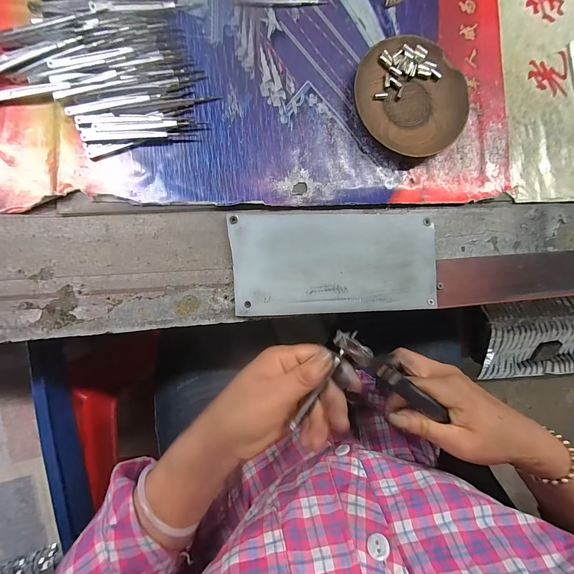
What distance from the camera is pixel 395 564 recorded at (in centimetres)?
19.0

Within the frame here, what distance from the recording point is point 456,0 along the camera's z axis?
30.6 centimetres

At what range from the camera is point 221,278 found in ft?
0.887

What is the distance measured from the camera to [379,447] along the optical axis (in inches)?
12.38

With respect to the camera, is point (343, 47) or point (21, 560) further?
point (21, 560)

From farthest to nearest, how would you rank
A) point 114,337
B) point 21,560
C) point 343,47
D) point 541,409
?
1. point 541,409
2. point 114,337
3. point 21,560
4. point 343,47

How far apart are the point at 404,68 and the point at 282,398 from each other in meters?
0.328

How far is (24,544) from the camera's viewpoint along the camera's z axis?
382 mm

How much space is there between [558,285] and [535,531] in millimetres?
233

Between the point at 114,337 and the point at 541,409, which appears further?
the point at 541,409

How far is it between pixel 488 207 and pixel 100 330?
398 mm

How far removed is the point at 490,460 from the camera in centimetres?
23.3

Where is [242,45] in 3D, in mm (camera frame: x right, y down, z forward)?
(-42, -227, 275)

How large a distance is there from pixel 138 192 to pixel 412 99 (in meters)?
0.280

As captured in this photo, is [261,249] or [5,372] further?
[5,372]

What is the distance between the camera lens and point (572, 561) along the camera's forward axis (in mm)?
191

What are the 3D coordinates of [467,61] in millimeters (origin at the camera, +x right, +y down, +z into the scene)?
(188, -236, 305)

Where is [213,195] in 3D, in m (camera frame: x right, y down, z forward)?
(-0.067, -0.083, 0.266)

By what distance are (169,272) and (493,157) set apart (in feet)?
1.147

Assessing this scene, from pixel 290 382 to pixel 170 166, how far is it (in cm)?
21.5

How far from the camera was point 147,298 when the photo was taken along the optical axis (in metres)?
0.260

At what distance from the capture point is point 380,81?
28.4 centimetres

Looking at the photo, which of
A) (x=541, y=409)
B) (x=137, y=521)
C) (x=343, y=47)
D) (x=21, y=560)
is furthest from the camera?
(x=541, y=409)
